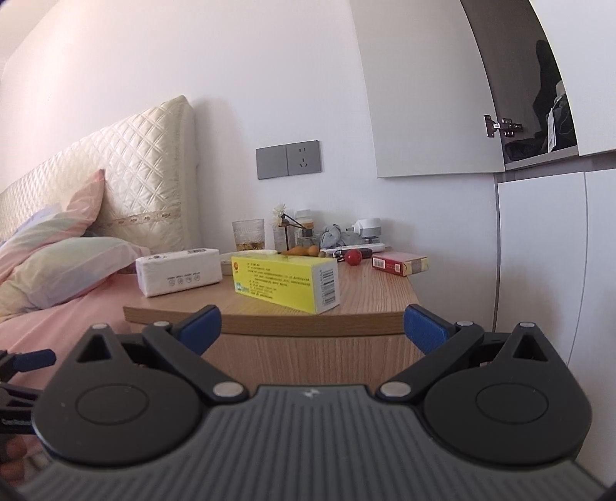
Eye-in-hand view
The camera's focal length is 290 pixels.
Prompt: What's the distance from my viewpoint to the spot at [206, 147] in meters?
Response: 0.759

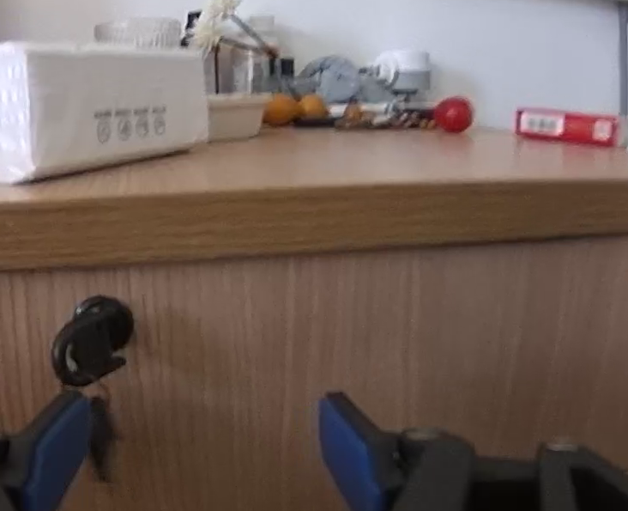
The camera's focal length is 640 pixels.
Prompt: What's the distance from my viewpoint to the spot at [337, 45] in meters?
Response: 0.663

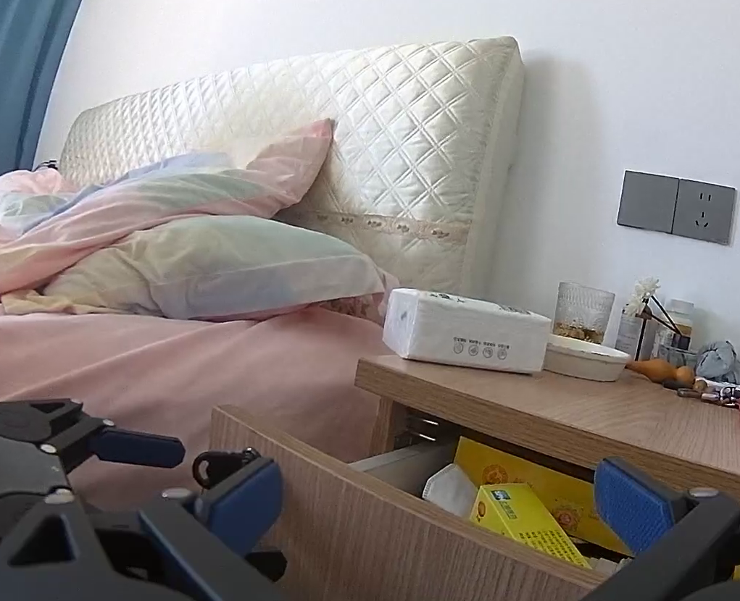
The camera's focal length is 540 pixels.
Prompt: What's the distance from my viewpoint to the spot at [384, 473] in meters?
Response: 0.403

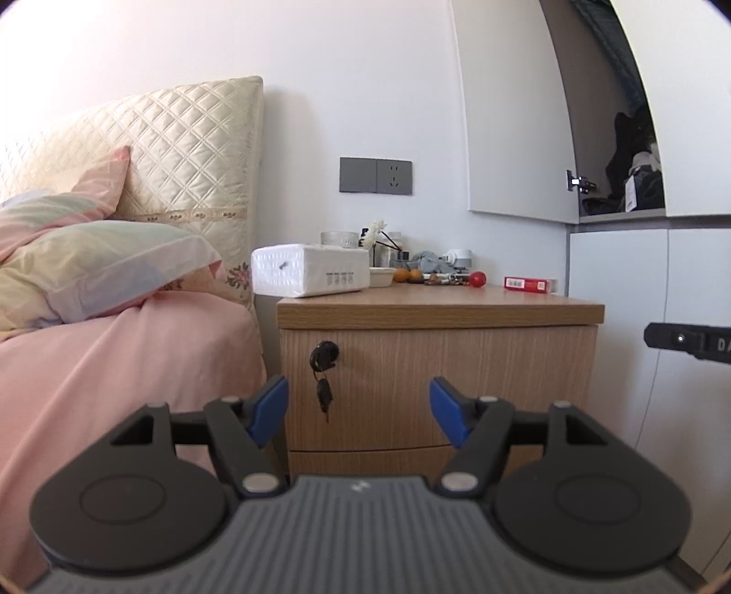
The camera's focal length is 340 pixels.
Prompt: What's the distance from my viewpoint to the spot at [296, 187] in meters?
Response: 0.727

